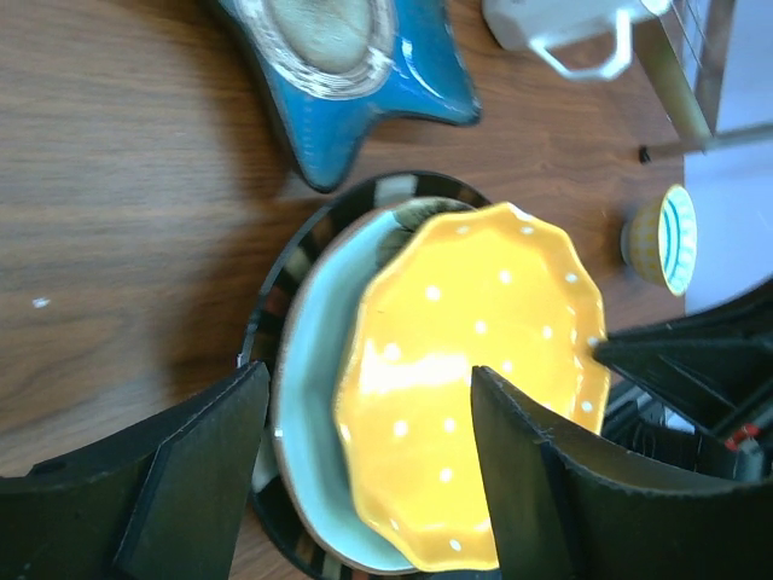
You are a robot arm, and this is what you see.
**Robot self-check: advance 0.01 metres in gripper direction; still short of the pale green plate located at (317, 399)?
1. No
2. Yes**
2

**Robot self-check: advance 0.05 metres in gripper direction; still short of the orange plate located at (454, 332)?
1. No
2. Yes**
2

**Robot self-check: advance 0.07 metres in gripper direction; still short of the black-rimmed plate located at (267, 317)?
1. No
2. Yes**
1

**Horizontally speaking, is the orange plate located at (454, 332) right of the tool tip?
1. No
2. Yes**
2

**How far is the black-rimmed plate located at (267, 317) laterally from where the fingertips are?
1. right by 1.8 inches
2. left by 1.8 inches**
2

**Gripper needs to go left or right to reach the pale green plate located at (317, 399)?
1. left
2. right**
1

